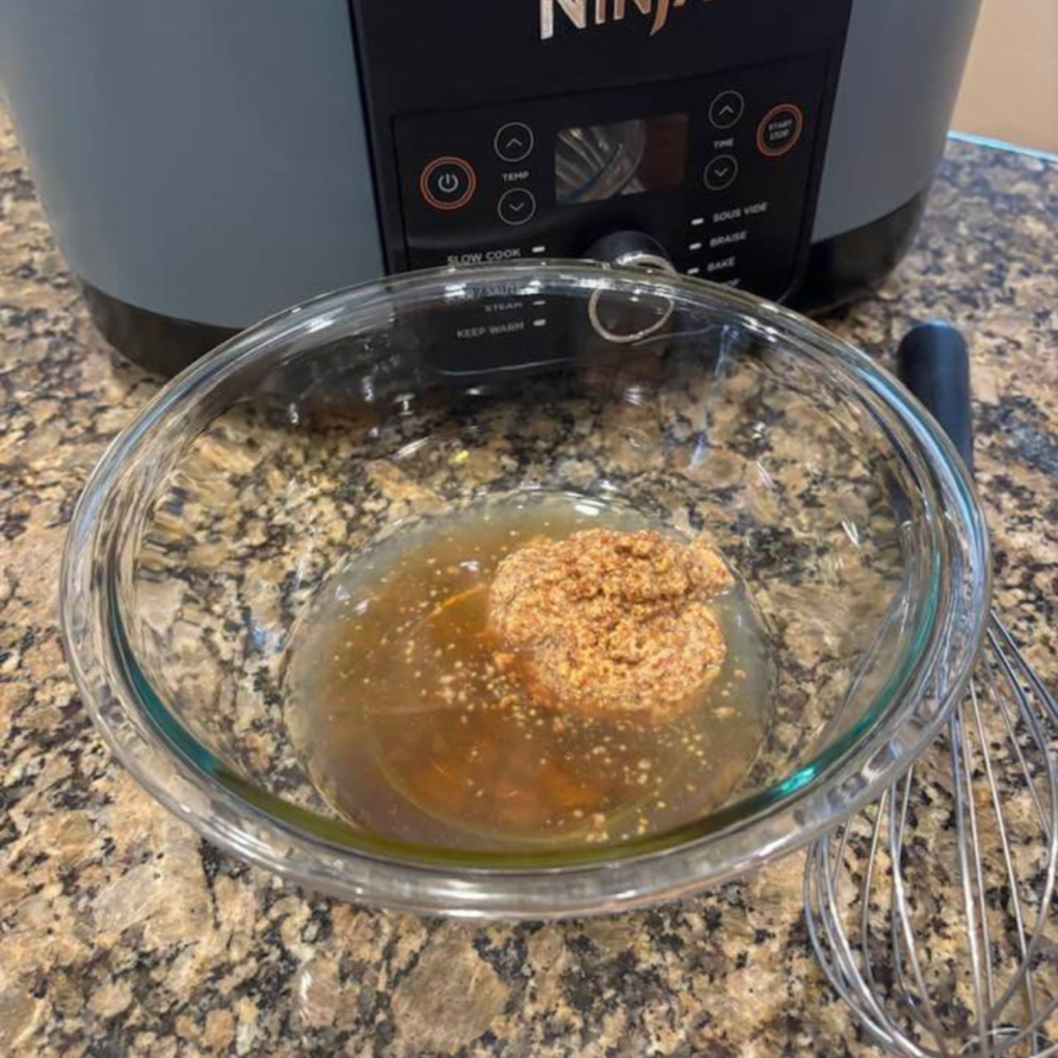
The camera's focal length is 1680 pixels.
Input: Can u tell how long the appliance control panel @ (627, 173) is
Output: 13.0 cm
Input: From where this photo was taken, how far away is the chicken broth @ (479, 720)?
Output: 48.9 cm
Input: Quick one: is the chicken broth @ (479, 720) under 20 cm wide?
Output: yep
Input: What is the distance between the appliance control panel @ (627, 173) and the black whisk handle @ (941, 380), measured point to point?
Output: 12.6 cm
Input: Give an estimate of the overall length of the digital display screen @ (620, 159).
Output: 4.2 cm
